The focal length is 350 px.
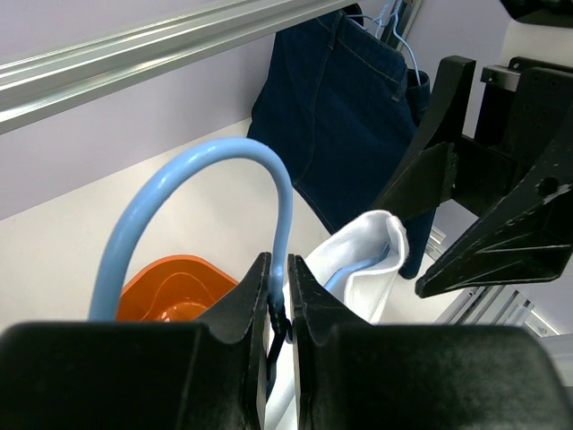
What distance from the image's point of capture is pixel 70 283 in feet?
2.12

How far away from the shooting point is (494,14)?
0.54 meters

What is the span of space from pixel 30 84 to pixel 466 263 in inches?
11.48

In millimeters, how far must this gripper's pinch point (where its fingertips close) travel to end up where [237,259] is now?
597

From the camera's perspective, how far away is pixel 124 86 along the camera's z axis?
0.27 meters

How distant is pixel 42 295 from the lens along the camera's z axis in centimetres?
62.7

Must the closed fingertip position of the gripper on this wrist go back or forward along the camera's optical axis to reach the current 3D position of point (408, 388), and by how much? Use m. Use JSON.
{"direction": "back", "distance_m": 0.113}

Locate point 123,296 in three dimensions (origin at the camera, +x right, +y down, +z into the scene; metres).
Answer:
(-0.230, 0.109, 0.485)

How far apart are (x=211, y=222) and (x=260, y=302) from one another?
0.69m

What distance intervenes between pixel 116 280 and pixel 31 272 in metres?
0.73

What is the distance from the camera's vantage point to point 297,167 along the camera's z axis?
33.38 inches

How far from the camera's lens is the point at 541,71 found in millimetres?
176

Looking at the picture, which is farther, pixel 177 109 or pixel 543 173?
pixel 177 109

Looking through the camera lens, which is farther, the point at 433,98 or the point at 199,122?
the point at 199,122

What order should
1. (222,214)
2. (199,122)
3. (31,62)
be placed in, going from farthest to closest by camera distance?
(199,122)
(222,214)
(31,62)

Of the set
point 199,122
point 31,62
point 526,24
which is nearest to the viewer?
point 526,24

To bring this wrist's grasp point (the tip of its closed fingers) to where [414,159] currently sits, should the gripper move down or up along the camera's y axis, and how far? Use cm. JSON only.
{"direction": "up", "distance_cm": 5.8}

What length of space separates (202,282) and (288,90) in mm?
445

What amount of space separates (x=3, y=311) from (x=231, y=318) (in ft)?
2.36

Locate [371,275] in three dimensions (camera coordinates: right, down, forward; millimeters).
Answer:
(47, 32, 195)

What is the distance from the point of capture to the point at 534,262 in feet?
0.64

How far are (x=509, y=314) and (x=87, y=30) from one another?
38.74 inches

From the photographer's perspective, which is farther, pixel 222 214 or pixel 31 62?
pixel 222 214

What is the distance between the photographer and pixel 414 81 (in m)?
0.55

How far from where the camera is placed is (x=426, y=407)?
0.03 m

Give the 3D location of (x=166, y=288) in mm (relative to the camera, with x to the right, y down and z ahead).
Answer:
(-200, 114, 571)

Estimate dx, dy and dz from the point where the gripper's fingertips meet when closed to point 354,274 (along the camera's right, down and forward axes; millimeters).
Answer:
(39, 12, 45)
